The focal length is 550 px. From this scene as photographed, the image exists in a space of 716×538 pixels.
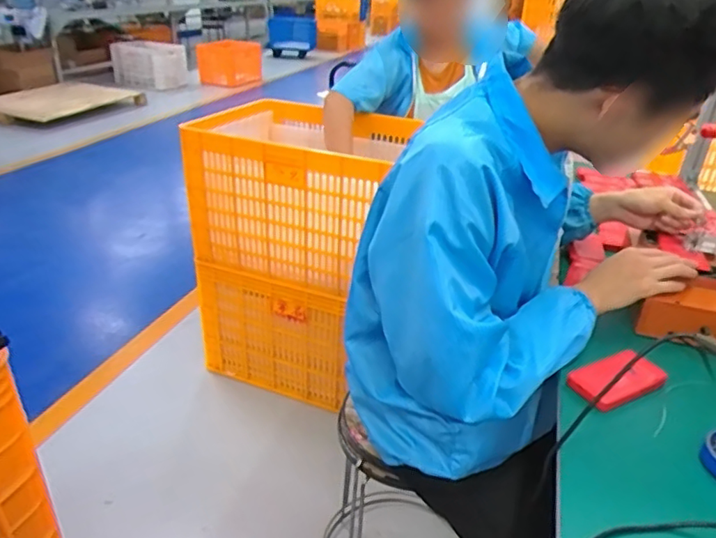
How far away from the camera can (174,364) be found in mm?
1739

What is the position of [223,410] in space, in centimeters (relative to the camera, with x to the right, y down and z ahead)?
(-37.9, 39.9, 155.5)

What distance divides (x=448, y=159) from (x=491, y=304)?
0.21 m

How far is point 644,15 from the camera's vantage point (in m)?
0.54

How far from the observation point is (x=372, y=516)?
134.9 centimetres

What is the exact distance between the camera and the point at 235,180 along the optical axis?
1426 mm

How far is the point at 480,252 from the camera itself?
25.60 inches

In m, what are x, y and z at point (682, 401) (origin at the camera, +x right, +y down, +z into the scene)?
(0.409, 0.167, 0.692)

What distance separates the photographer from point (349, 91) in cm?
163.7

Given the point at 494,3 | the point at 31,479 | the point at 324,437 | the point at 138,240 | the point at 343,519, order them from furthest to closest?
the point at 138,240 > the point at 494,3 > the point at 324,437 > the point at 343,519 > the point at 31,479

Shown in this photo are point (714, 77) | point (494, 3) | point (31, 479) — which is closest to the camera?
point (714, 77)

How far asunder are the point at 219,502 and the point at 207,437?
187 mm

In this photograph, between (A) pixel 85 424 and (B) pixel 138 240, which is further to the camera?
(B) pixel 138 240

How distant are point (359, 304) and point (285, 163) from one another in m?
0.68

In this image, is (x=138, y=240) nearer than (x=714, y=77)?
No

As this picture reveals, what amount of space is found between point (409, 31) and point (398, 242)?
1.29 meters

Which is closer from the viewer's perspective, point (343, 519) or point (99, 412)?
point (343, 519)

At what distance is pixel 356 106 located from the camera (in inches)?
63.97

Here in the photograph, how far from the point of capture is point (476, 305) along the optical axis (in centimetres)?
67.7

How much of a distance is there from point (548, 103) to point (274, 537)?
1.09m

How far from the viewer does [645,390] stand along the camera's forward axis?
68.3 cm

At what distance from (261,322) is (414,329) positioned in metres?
1.00

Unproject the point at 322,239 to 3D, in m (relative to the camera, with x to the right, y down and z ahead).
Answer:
(-0.091, -0.077, 1.422)
